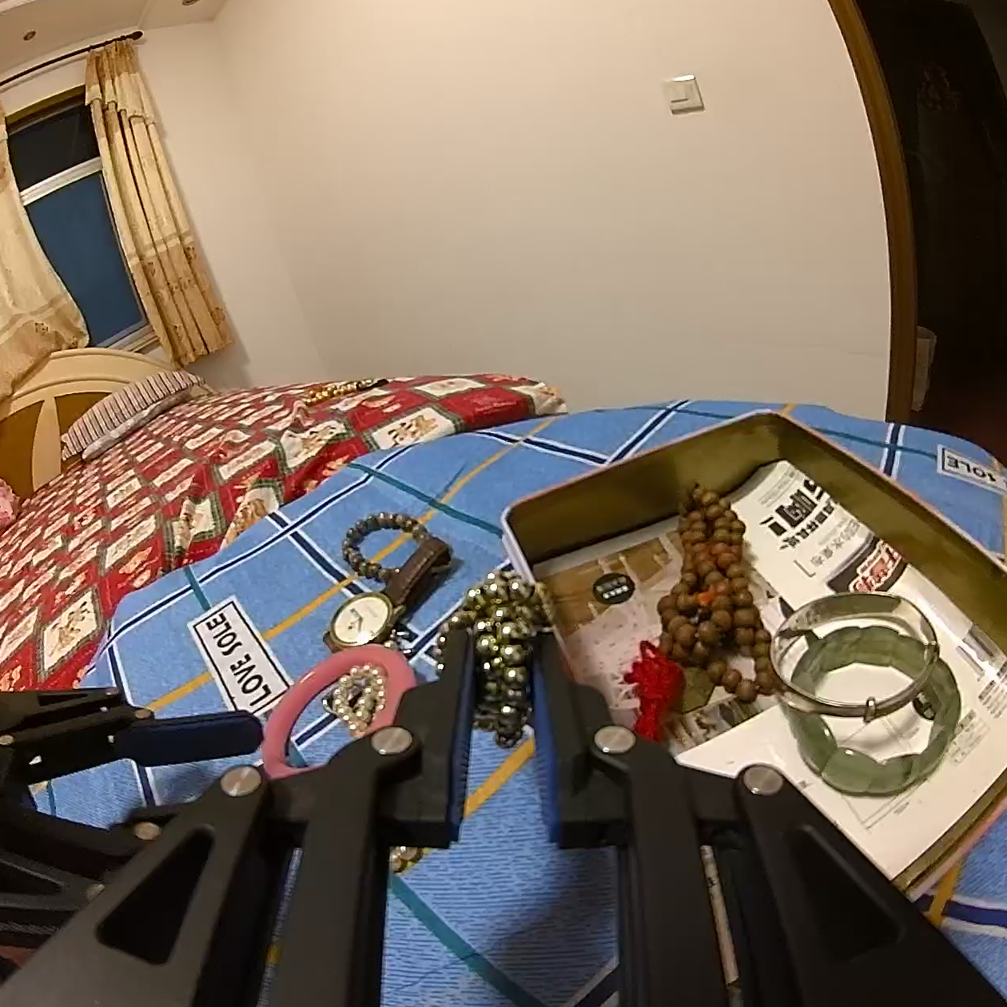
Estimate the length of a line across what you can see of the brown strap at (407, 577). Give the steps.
Actual size ≈ 4.0 cm
Edge pixels: (388, 597), (444, 542)
Size in pixels = √((444 - 388)² + (597 - 542)²) = 78 px
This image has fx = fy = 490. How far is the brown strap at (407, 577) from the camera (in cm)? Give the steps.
Depth = focal length × actual size / size in pixels = 490 × 4.0 / 78 = 25.1 cm
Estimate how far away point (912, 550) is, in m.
0.143
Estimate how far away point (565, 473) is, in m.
0.295
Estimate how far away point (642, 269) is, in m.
1.113
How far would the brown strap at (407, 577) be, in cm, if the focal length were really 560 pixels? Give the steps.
Depth = focal length × actual size / size in pixels = 560 × 4.0 / 78 = 28.7 cm
